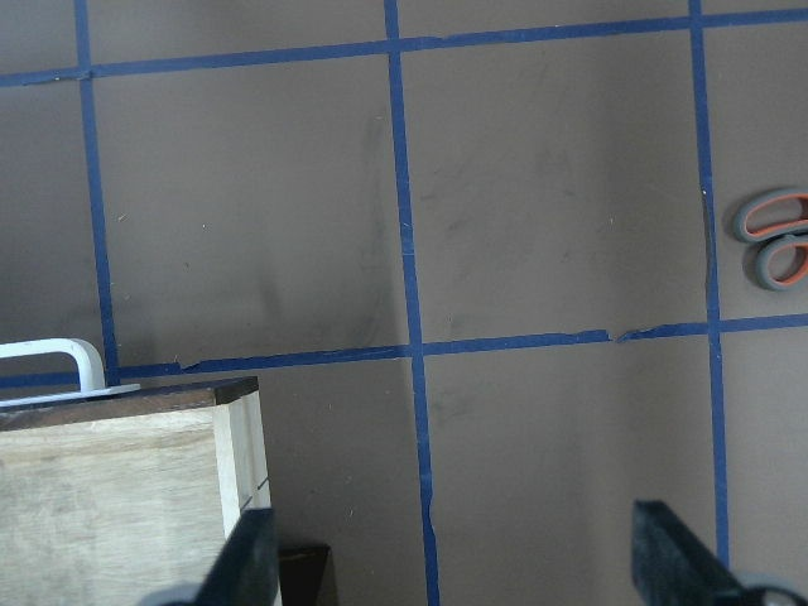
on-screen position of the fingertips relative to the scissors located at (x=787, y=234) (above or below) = below
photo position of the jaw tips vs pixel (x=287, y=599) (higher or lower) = higher
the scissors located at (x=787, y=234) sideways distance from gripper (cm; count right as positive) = 28.3
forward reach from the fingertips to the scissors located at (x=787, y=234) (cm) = 31.1
